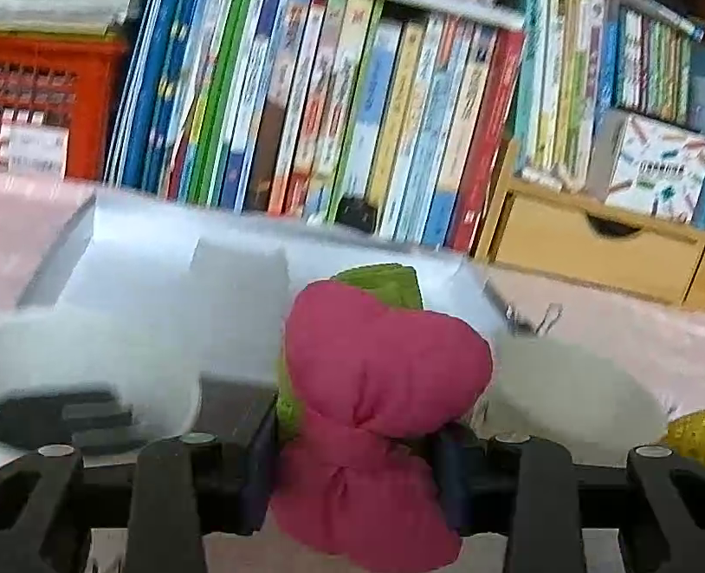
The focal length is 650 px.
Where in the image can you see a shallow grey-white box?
[190, 263]

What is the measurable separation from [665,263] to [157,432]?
1.969 ft

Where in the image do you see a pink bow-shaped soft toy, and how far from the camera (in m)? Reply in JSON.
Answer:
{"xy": [377, 401], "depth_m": 0.121}

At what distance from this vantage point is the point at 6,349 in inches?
6.96

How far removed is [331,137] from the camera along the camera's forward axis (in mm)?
607

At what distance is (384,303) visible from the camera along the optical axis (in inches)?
5.12

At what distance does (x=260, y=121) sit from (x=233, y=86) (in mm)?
42

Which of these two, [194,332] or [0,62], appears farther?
[0,62]

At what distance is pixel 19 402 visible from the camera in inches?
6.83

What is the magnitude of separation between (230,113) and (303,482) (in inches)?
19.87

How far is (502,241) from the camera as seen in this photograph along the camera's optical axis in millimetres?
609

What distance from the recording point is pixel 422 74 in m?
0.594

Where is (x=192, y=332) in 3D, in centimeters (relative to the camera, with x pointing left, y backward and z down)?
(9.1, -36.2, 2.7)

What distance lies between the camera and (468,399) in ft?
0.406

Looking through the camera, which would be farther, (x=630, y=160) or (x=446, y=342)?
(x=630, y=160)

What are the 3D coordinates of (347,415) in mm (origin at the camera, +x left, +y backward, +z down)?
(1, -121, 24)

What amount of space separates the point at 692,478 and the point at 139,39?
55.3cm

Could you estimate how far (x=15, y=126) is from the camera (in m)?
0.514

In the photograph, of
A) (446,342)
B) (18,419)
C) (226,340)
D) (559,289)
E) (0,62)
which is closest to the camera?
(446,342)
